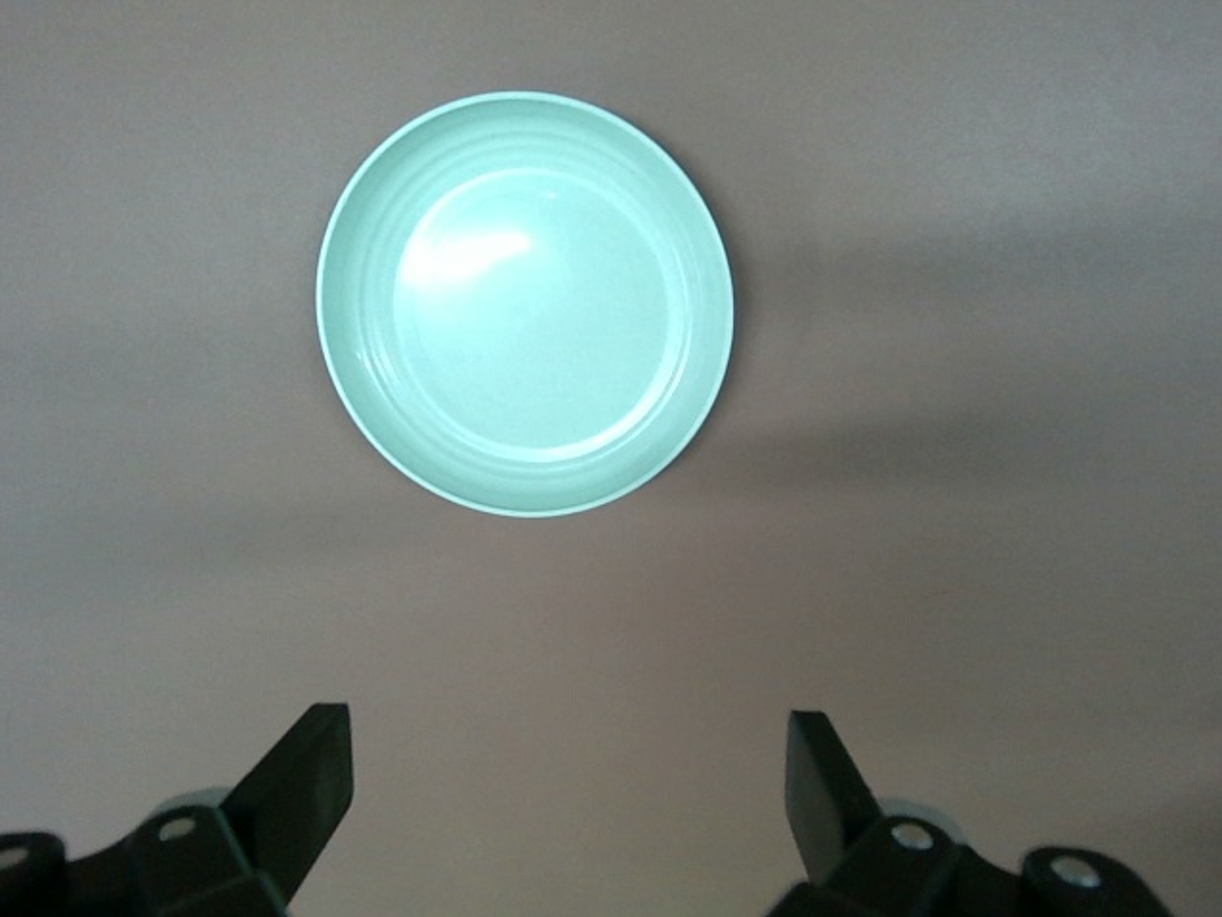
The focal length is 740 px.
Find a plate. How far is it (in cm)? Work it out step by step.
Position in the image: (527, 295)
Opposite edges: (525, 92), (525, 514)
Size in pixels = 514 - 92 = 422 px
True size: about 19.9 cm
Distance from the camera = focal length * true size / size in pixels = 740 * 19.9 / 422 = 34.9 cm
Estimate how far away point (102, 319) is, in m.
0.384
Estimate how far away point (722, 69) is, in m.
0.342
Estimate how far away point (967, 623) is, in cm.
42.1
